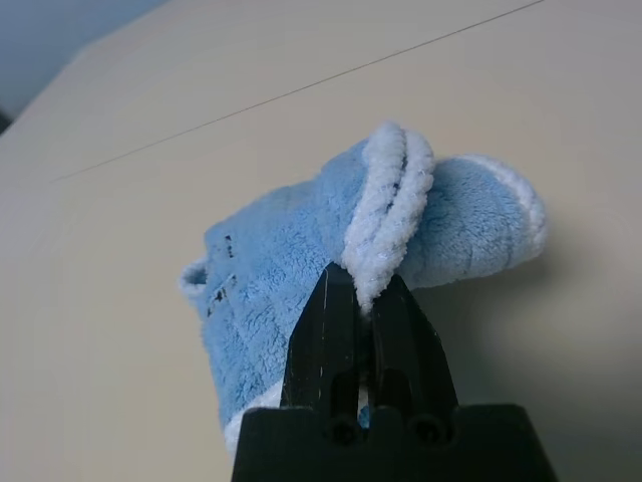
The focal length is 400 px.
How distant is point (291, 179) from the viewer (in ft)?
0.916

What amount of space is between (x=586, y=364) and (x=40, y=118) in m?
0.931

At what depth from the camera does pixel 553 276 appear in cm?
16.3

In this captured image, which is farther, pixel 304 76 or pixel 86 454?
pixel 304 76

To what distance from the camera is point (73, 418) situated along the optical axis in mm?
228

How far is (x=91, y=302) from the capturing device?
0.292m

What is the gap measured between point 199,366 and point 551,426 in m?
0.163

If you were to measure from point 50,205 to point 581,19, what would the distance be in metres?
0.525

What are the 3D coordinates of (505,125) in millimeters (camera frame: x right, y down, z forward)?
(108, -66, 225)

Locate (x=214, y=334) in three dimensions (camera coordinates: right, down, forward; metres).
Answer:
(-0.036, 0.033, 0.140)

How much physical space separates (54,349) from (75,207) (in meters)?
0.192

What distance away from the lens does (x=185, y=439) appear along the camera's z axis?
0.189 meters

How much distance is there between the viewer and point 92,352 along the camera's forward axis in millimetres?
257

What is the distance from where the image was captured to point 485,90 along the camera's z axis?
0.823 ft

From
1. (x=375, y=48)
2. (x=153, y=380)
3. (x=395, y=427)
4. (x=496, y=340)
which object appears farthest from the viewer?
(x=375, y=48)

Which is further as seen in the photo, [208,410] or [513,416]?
[208,410]

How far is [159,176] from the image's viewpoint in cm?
37.2

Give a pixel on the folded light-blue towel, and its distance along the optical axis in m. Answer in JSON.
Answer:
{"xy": [302, 261], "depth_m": 0.130}
